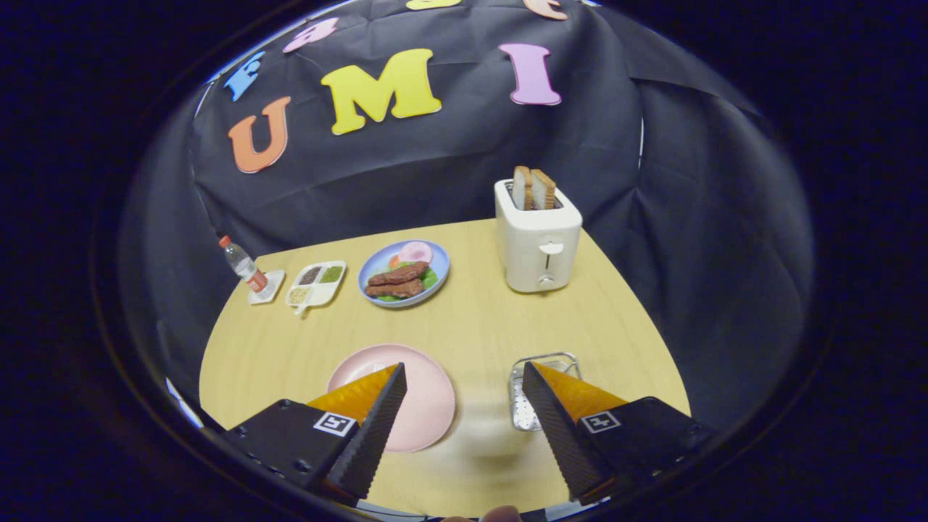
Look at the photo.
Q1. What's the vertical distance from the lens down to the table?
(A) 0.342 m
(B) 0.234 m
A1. (A) 0.342 m

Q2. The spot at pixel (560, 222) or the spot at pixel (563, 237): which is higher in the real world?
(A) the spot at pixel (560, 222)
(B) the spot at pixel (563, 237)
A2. (A) the spot at pixel (560, 222)

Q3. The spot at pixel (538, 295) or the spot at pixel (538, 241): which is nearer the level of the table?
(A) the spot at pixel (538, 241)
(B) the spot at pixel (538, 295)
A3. (B) the spot at pixel (538, 295)

